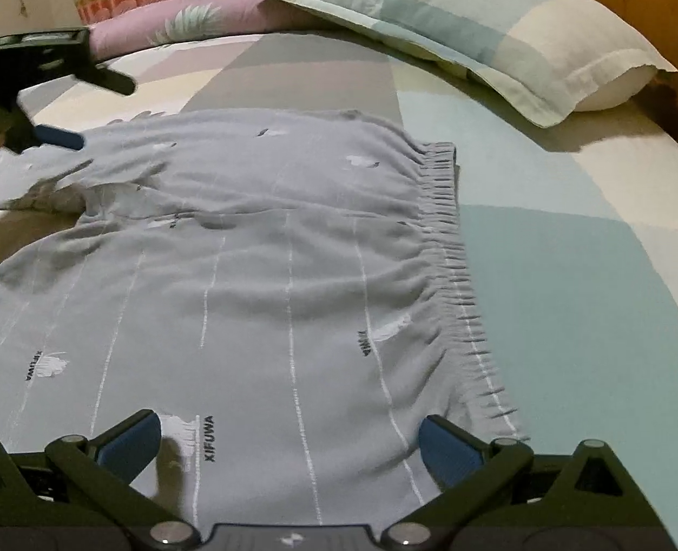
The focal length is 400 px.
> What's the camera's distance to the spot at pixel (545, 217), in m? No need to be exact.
approximately 0.26m
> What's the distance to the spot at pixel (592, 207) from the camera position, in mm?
approximately 278mm
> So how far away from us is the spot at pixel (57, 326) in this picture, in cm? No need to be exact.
approximately 19cm
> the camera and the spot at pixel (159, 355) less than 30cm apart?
yes
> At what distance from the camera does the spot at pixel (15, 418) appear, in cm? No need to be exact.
approximately 14cm
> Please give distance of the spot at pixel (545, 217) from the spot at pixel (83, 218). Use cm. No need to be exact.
approximately 33cm
